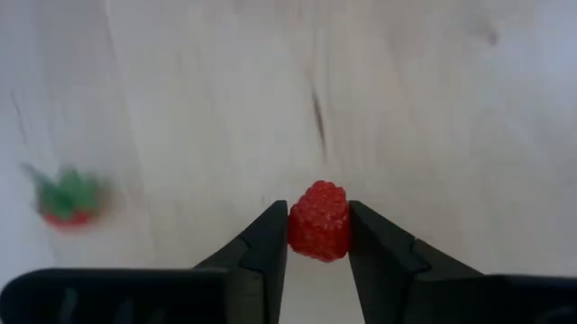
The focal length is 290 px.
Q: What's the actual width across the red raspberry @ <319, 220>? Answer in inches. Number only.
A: 0.8
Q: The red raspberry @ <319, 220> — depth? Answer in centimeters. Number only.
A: 8.7
